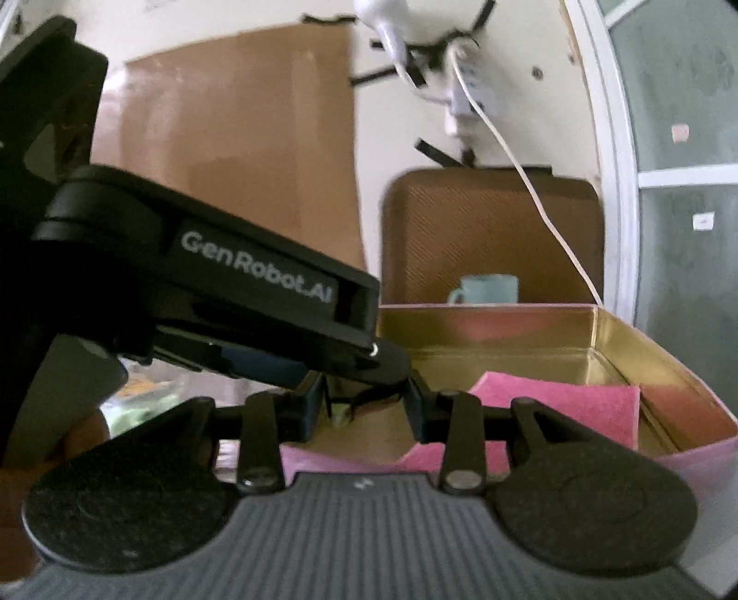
### How far away does the point at [451, 140] sit from the point where this was shot? Give it in cm.
45.5

### From the camera's point of view, is the point at [186, 21] or the point at [577, 488] farther away?
point at [186, 21]

### Has the point at [400, 341] got more than 80 centimeters of space between it and the camera?
no

### Compute the norm of the vector from the point at [424, 51] to the point at [186, 21]. Give it in cm.
43.2

### Find the real distance, not the image one, between the point at [378, 119] and the point at [400, 341]. Give it in cm.
31.6

### I'm checking: the point at [424, 51] further than 60 centimeters from the camera?
no

### What's the distance from my viewpoint to the point at [378, 119]? Give it in cm.
45.6

### What's the camera's distance to the point at [606, 291]? Give it in cm.
46.3

